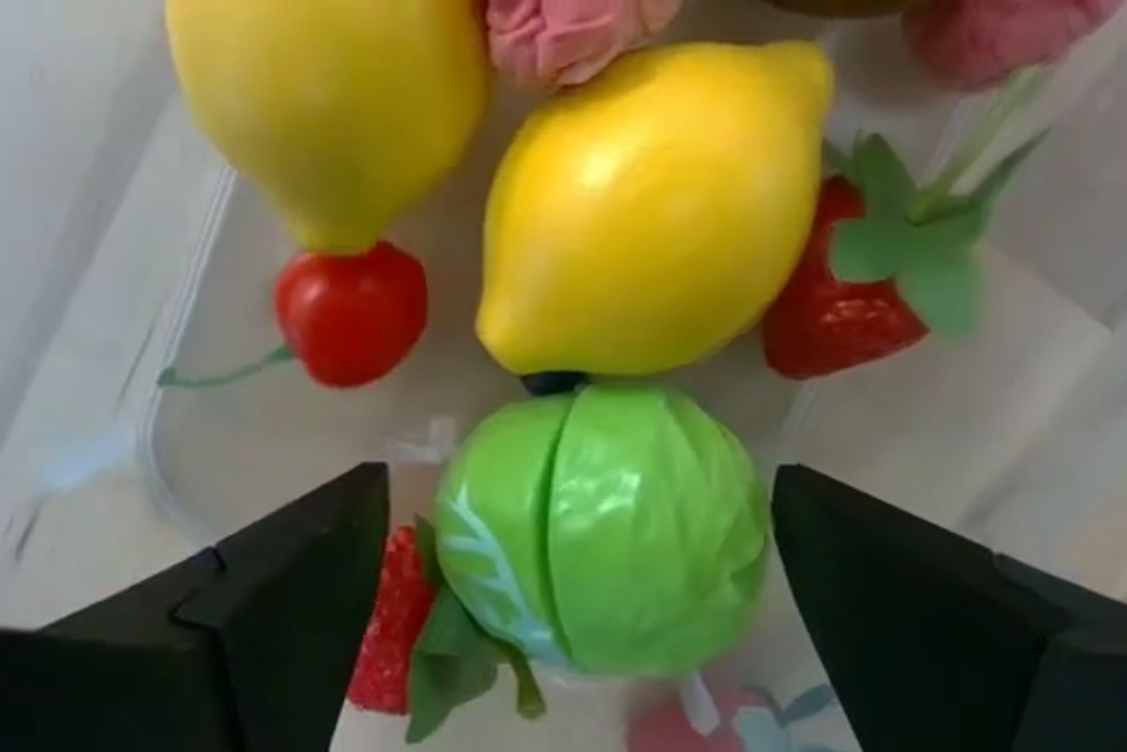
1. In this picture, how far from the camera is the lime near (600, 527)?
Roughly 9.4 centimeters.
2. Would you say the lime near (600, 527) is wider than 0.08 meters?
no
